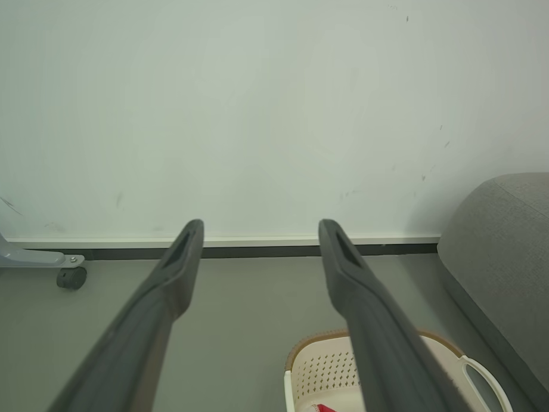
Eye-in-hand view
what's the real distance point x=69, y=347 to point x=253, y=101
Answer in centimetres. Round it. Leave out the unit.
62
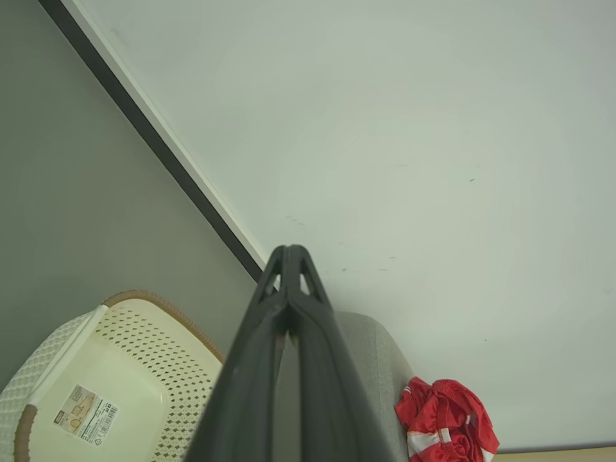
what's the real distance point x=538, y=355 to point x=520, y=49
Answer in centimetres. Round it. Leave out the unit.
86
